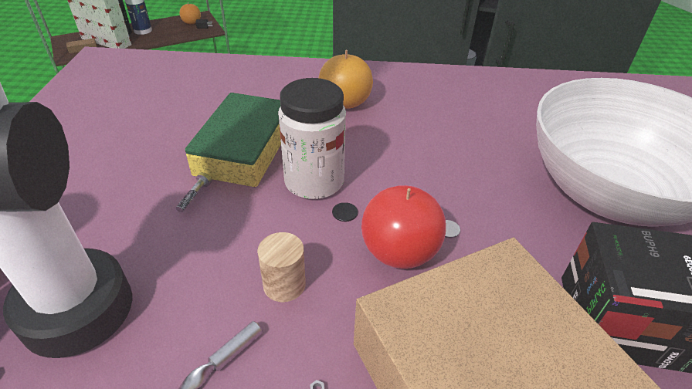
the sponge at 237,140 observed depth: 48.9cm
the bowl at 620,148 z-depth: 53.1cm
distance camera to the cylinder at 282,266: 36.0cm
depth to the coin at 344,211: 46.5cm
